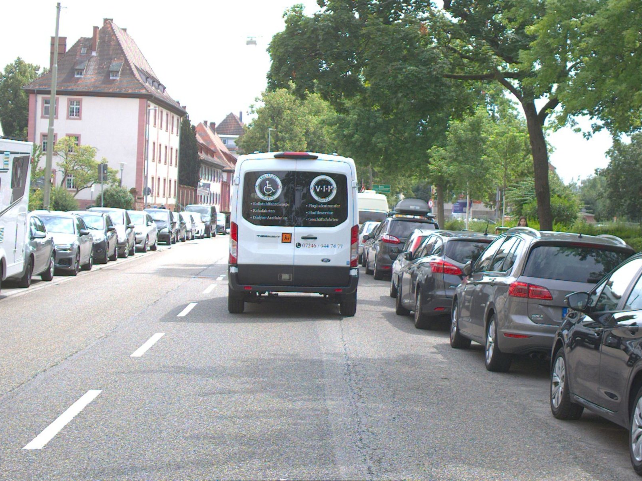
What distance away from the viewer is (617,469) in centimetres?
907

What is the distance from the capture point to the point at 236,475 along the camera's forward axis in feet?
26.7

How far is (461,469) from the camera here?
861cm

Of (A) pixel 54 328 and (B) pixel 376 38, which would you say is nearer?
(A) pixel 54 328

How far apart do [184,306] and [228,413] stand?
12.5 m

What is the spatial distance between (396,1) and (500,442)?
29.3 meters

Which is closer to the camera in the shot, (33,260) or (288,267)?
(288,267)

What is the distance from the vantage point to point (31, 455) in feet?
28.8

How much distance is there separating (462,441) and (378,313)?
41.7 ft

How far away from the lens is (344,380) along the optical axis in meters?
13.0

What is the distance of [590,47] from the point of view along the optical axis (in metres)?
26.7

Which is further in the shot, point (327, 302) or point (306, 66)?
point (306, 66)

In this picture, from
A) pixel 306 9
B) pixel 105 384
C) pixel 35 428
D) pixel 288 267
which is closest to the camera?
pixel 35 428

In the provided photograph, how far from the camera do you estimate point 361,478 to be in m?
8.02

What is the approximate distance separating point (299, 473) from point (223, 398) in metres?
3.54

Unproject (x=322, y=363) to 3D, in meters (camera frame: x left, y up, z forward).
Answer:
(-0.02, -1.27, 14.33)

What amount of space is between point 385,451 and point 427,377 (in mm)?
4588

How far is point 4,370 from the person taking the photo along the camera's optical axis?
13.5 meters

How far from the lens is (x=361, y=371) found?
45.0 feet

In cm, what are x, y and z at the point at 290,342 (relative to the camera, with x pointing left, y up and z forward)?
(38, -123, 1673)

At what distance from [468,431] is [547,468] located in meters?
1.42

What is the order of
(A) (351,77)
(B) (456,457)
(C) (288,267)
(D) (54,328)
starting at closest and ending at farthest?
(B) (456,457), (D) (54,328), (C) (288,267), (A) (351,77)

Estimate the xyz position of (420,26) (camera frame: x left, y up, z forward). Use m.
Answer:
(-2.58, 5.52, 35.72)
